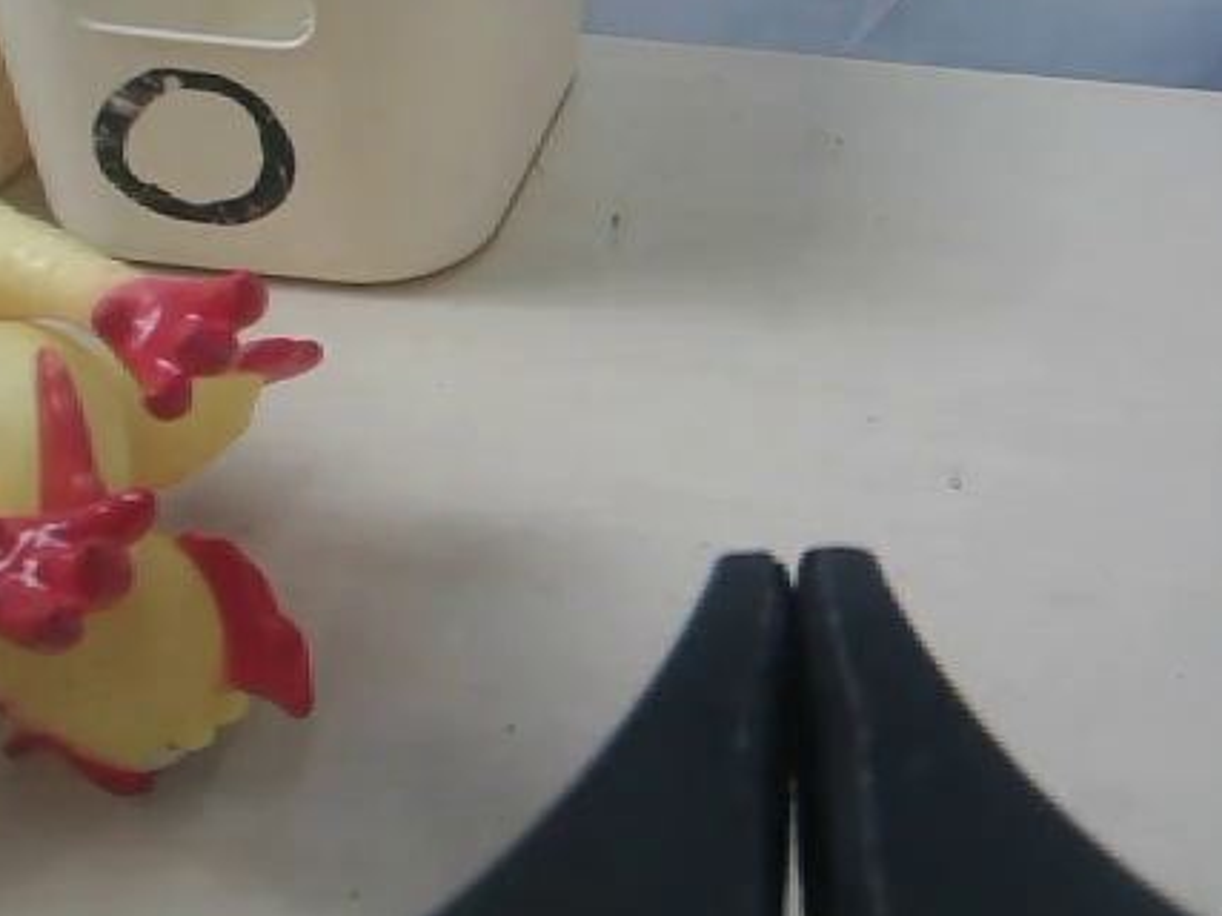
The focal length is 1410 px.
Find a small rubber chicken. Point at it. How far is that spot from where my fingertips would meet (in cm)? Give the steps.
Where the fingertips would meet: at (787, 649), depth ≈ 12.0 cm
Small rubber chicken: at (115, 636), depth ≈ 29.4 cm
Forward = object depth - fingertip depth = 29.4 - 12.0 = 17.4 cm
Right of the fingertips ≈ -13.9 cm
Down from the fingertips ≈ 4.3 cm
Distance = √(forward² + right² + down²) = √(17.4² + (-13.9)² + 4.3²) = 22.7 cm
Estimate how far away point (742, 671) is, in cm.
9.4
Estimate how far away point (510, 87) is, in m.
0.501
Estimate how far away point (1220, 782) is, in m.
0.341
